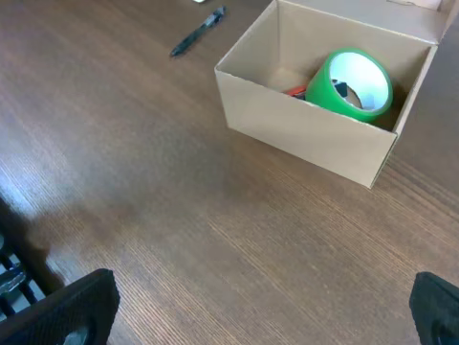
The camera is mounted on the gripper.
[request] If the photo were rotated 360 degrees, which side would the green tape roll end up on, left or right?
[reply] Right.
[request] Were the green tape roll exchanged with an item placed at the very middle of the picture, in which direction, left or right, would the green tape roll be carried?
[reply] Left.
